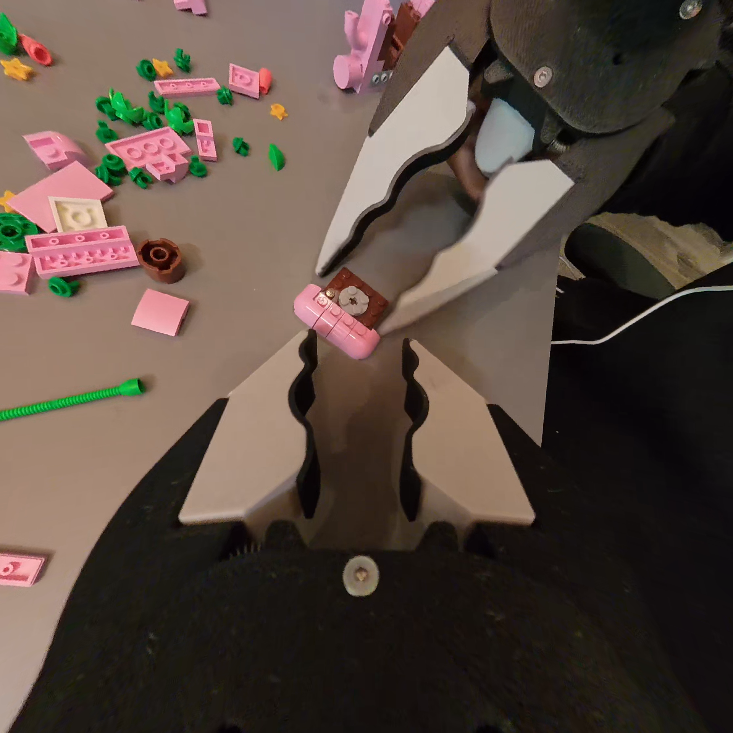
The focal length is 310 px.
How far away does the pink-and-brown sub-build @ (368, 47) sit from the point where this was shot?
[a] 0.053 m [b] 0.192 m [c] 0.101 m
[b] 0.192 m
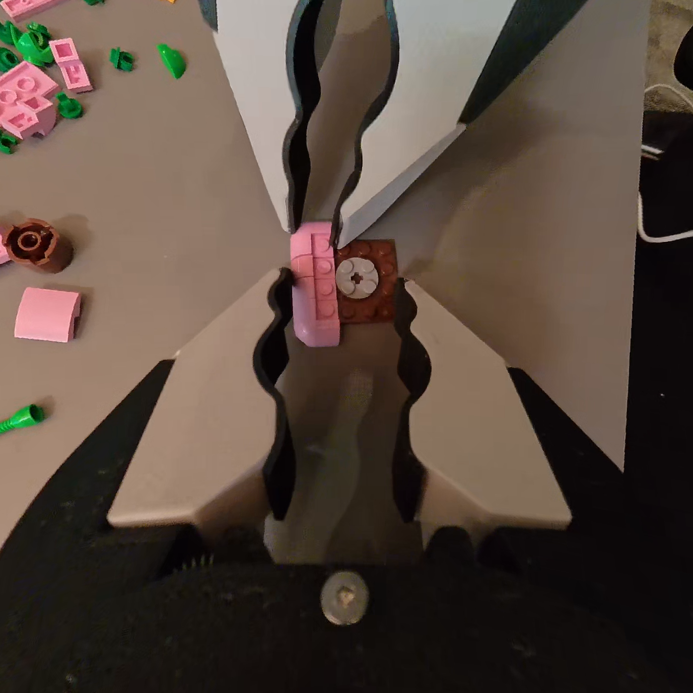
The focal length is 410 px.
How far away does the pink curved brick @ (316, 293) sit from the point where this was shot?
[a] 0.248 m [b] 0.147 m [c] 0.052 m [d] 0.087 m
[b] 0.147 m
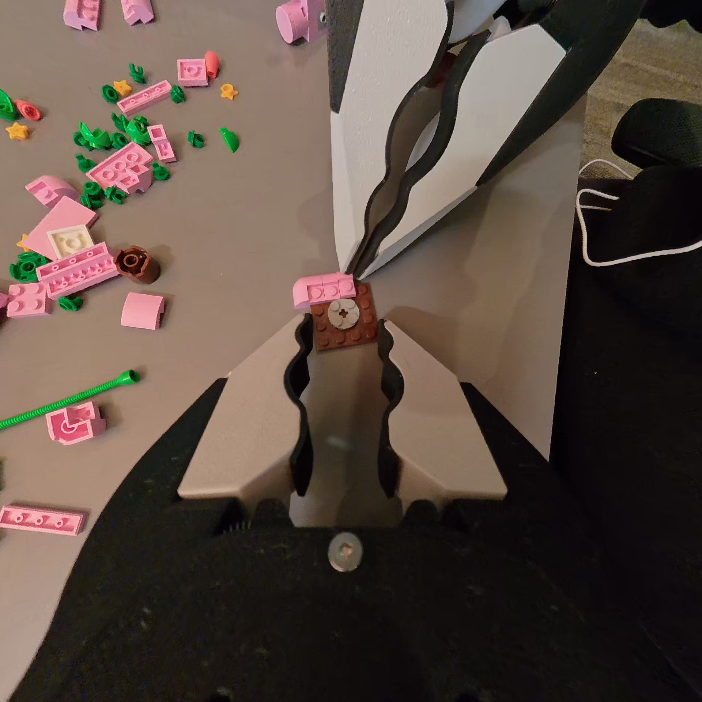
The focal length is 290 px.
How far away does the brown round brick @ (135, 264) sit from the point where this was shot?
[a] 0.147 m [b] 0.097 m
[a] 0.147 m
